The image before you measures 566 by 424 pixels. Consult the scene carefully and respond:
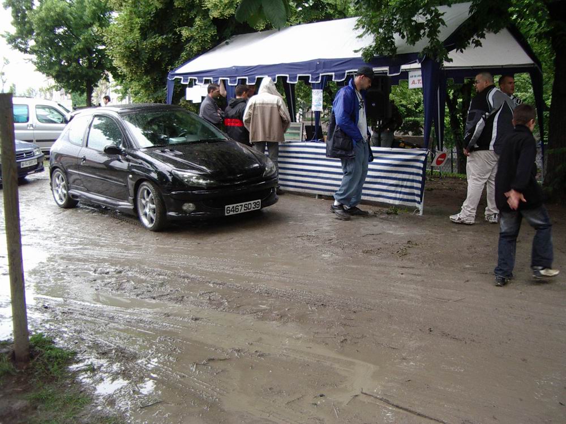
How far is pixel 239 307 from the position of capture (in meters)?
4.82

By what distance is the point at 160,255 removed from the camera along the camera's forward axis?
6.59 m

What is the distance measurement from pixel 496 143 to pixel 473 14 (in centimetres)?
233

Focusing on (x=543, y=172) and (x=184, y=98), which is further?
(x=184, y=98)

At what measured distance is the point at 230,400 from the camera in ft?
10.9

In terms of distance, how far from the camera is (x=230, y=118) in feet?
35.0

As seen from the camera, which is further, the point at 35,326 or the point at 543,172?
the point at 543,172

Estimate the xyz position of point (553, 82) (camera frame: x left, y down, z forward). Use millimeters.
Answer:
(-4554, -2175, 9164)

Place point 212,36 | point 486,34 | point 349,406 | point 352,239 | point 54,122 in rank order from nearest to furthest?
point 349,406 < point 352,239 < point 486,34 < point 212,36 < point 54,122

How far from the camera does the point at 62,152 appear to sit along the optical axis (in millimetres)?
9289

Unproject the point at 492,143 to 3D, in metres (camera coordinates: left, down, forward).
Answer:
(-2.81, -0.92, 7.33)

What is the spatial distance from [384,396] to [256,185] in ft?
15.7

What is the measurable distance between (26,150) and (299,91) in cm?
856

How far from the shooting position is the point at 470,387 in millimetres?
3400

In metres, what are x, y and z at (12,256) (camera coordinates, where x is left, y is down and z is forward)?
(1.82, 0.30, 3.67)

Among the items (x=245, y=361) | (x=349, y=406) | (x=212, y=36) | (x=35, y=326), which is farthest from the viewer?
(x=212, y=36)

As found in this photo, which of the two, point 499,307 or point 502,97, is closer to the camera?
point 499,307

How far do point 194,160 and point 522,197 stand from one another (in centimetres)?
430

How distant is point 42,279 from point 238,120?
5.66 meters

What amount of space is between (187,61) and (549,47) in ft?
26.6

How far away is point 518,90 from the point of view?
14.3 meters

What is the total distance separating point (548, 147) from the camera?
934 centimetres

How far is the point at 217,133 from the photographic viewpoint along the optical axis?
8.84 m
